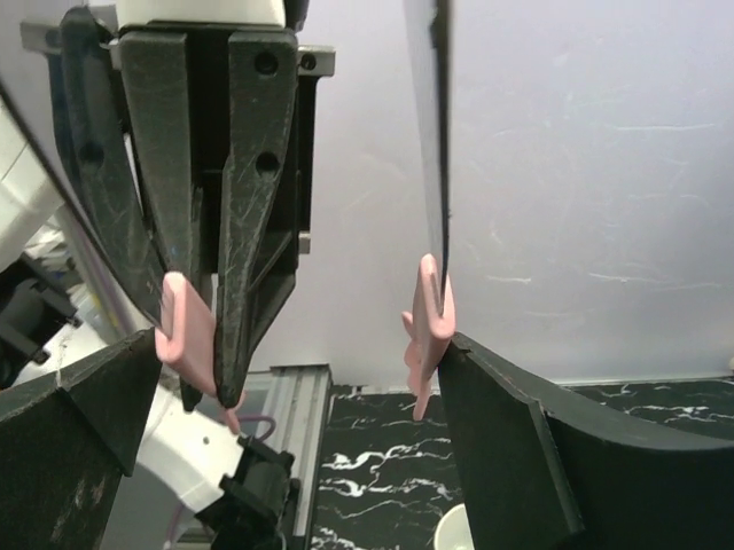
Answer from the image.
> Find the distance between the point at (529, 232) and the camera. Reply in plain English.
Along the camera's viewing axis, the point at (529, 232) is 64.3 cm out.
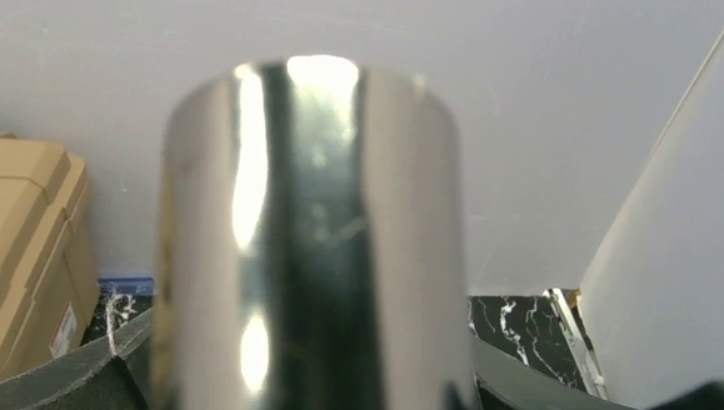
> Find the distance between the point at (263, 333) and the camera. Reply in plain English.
Along the camera's viewing axis, the point at (263, 333) is 8.9 cm out.
